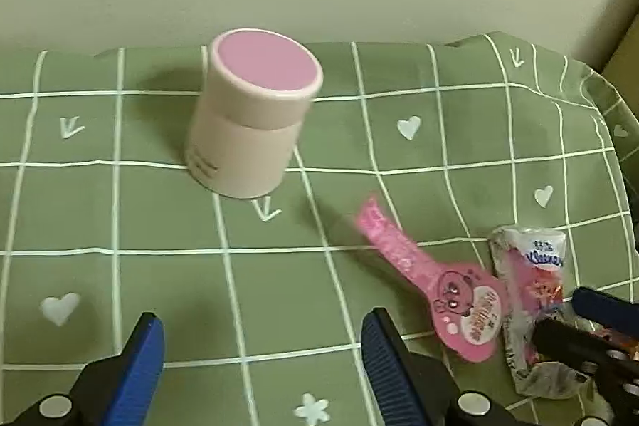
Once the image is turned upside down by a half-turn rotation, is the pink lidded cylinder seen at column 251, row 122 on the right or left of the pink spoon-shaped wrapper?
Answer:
right
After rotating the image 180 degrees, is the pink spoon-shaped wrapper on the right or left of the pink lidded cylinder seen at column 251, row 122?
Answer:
left
